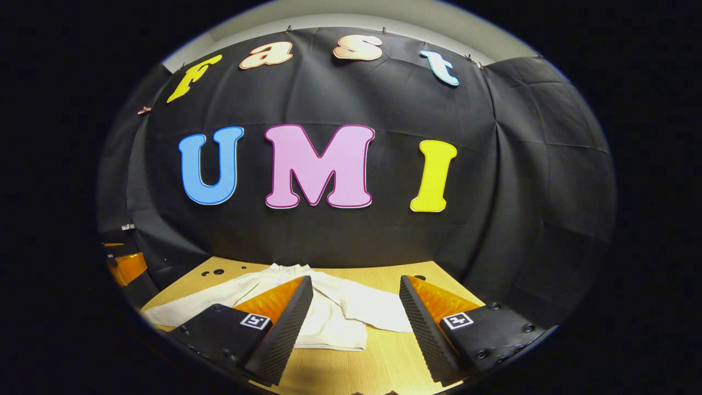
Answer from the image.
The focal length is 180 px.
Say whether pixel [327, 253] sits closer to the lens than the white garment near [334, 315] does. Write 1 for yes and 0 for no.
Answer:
0
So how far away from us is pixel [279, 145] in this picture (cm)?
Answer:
50.5 centimeters
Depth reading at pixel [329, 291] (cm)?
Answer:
50.5 centimeters
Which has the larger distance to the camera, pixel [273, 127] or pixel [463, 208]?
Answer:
Pixel [463, 208]
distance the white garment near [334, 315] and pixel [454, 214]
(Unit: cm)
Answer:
62.9 centimeters
